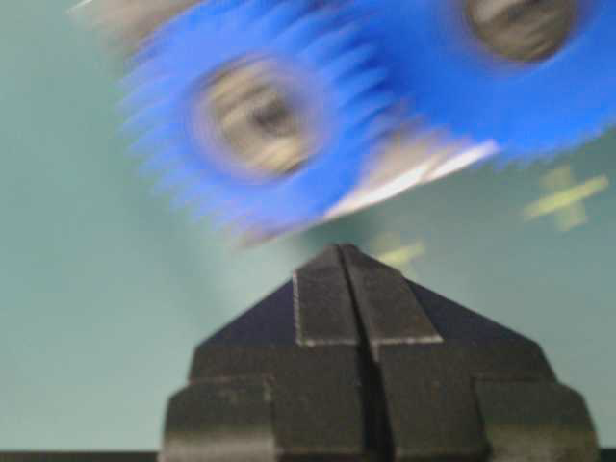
How far is pixel column 72, row 89 from me, looking through this camera, in m? -> 0.239
What's the camera depth reading for pixel column 470, row 35, in m? -> 0.161
What is the direct line distance between pixel column 331, row 161 and pixel column 24, row 324, in m? -> 0.193
Ranking pixel column 196, row 430 and pixel column 160, row 130 by distance from the camera, which comes out farther? -> pixel column 160, row 130
For the log: distance between pixel column 196, row 430 and pixel column 470, row 35, in m? -> 0.125
am i right that pixel column 331, row 161 is further from camera than pixel column 24, row 324
(yes/no) -> no
